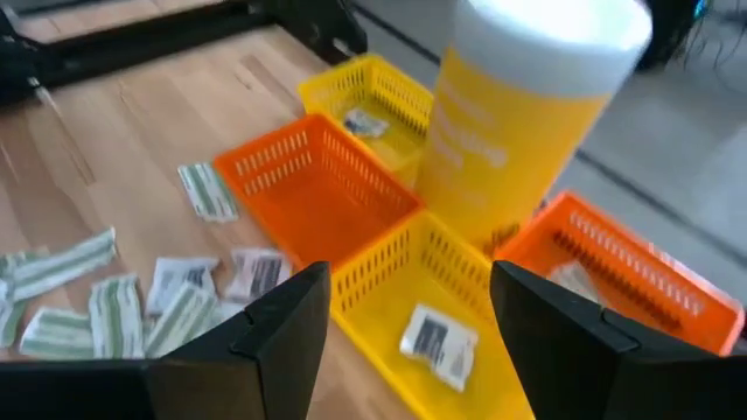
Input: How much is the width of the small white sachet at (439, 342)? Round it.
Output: 5 cm
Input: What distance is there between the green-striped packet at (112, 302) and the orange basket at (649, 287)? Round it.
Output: 43 cm
